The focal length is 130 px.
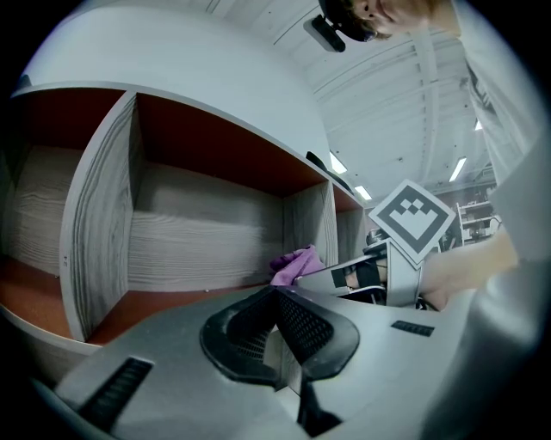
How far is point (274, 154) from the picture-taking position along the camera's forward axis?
171 mm

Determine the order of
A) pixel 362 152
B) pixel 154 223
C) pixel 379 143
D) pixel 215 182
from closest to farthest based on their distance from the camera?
pixel 154 223 → pixel 215 182 → pixel 379 143 → pixel 362 152

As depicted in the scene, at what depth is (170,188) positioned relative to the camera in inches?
7.06

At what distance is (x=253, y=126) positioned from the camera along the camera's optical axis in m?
0.134

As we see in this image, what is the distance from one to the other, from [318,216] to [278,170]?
11.8cm

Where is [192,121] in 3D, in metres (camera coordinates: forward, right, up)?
(0.106, -0.090, 0.105)

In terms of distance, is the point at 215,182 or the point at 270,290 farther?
the point at 215,182

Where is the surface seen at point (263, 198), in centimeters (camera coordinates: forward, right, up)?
(30.0, -2.9, 4.9)

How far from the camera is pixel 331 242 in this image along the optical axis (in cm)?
22.1

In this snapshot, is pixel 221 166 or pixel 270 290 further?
pixel 221 166

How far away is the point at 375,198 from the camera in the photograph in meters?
3.826

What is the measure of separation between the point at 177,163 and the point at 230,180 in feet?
0.338

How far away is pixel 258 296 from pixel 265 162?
0.178m

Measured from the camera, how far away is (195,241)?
194 millimetres

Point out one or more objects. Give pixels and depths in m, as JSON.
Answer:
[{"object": "shelf", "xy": [199, 231], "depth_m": 0.202}]

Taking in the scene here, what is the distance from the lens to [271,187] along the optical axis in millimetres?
282

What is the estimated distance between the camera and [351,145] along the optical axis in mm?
1929

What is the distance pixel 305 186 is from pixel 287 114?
0.388 metres
